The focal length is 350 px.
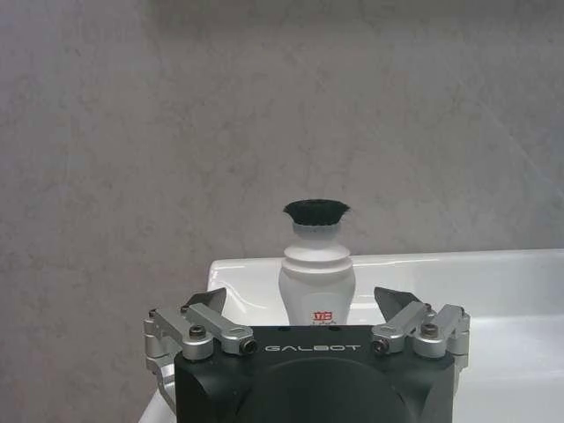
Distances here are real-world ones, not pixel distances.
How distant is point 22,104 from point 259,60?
24.9cm

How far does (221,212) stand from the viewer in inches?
14.65

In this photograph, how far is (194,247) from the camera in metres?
0.378

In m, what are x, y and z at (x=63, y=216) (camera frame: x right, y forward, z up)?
(-0.239, 0.373, 0.000)

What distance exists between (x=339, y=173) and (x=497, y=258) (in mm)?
182

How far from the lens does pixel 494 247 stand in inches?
14.77

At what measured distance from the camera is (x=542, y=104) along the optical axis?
1.164 ft

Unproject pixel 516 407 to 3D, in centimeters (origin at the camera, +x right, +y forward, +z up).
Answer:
(17.3, 25.6, -14.2)

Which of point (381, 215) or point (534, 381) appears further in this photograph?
point (381, 215)

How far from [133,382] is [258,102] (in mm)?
347

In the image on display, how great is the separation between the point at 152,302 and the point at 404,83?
1.175 ft

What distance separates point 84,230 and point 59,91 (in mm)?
146

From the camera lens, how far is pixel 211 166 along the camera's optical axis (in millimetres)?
365

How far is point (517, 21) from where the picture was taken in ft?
1.126

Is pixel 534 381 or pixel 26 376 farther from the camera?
pixel 26 376

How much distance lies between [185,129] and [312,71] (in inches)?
5.61

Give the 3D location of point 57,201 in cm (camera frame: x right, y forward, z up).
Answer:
(-24.3, 37.0, 1.6)

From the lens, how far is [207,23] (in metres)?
0.344

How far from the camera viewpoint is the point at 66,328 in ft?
1.285

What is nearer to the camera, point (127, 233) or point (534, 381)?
point (534, 381)

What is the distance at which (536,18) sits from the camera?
0.343 meters
